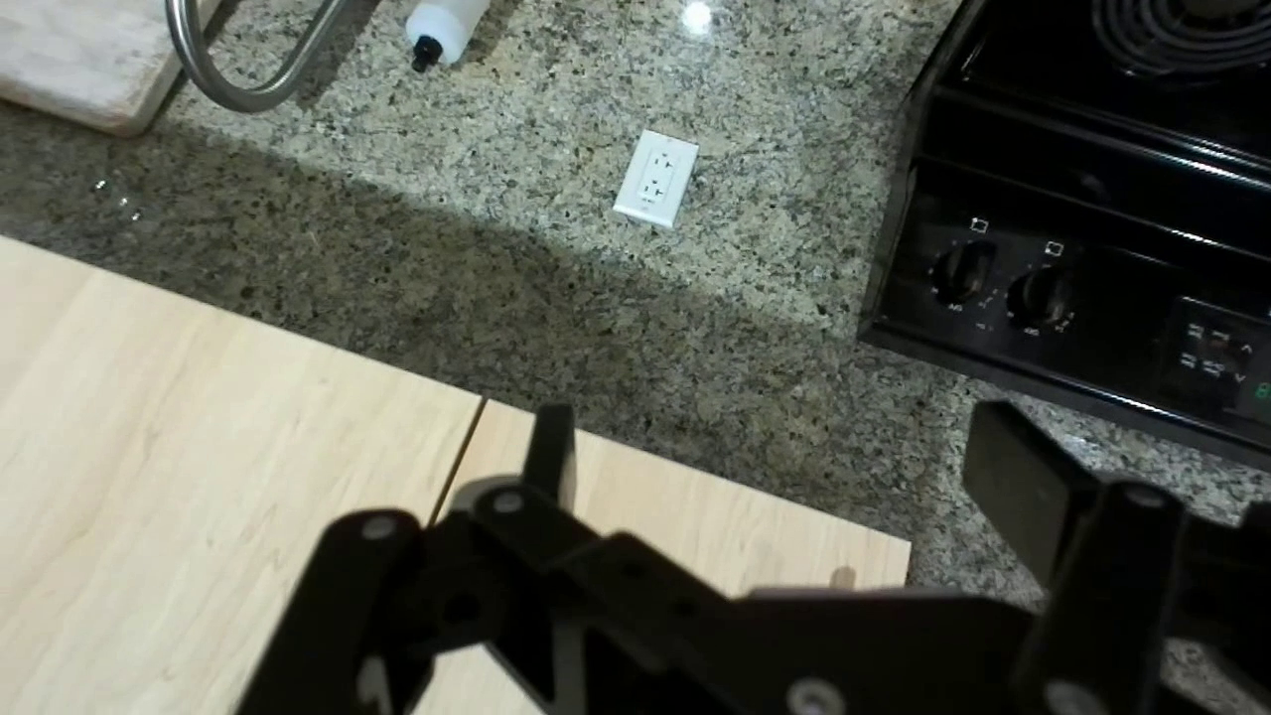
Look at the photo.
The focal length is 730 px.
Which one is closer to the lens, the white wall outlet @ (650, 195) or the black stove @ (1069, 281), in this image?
the black stove
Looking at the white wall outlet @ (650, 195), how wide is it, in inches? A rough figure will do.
3 in
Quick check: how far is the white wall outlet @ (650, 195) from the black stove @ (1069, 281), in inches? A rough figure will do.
17 in
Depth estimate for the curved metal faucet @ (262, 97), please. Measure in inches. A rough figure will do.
29 in
